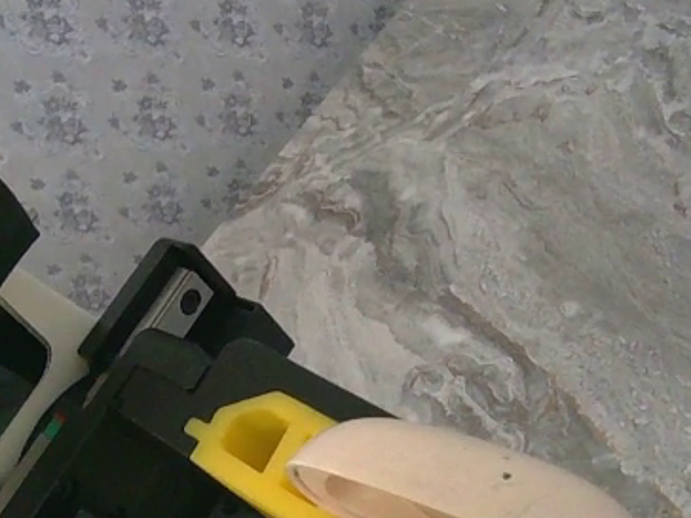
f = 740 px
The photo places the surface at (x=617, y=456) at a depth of 38.5 cm.
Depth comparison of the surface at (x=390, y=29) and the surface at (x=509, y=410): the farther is the surface at (x=390, y=29).
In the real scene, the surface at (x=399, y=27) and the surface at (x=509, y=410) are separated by 41.3 cm, point to point.
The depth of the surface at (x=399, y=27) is 71.2 cm.
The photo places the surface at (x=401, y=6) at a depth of 72.9 cm.
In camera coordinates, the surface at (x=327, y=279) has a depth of 57.9 cm.
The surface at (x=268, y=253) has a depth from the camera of 64.0 cm.
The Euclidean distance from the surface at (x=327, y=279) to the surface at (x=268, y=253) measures 8.3 cm.
